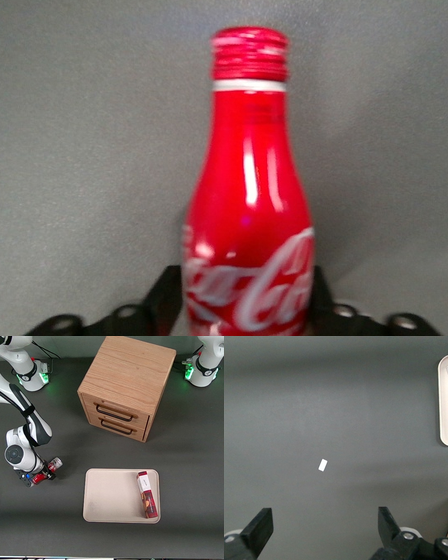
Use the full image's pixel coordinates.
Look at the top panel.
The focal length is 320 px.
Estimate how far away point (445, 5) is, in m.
0.139
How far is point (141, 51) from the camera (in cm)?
13.8
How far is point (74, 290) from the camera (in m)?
0.156
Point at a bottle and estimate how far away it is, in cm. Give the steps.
Pixel: (250, 195)
Endpoints: (192, 197), (303, 197)
Apparent size = 303 - 192 = 111 px
Real size: about 4.4 cm
Distance = focal length * real size / apparent size = 320 * 4.4 / 111 = 12.7 cm
